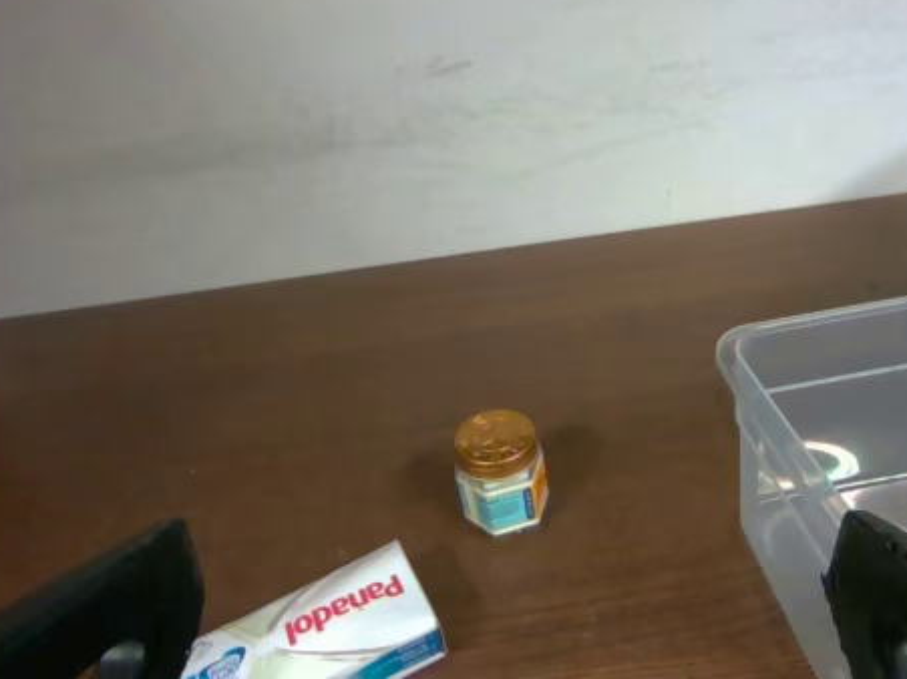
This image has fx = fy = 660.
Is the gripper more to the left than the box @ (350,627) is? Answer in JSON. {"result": false}
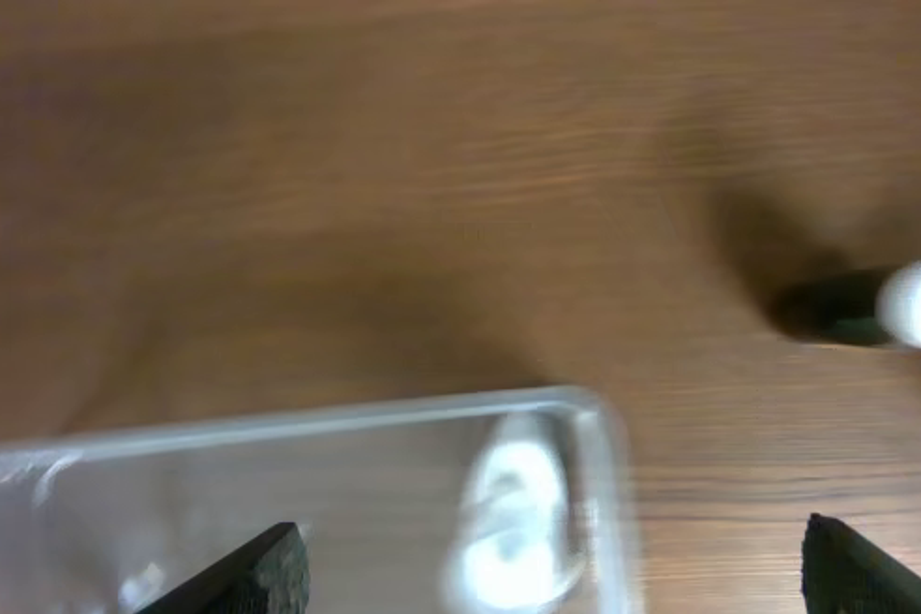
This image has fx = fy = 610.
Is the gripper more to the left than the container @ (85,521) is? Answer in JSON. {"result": false}
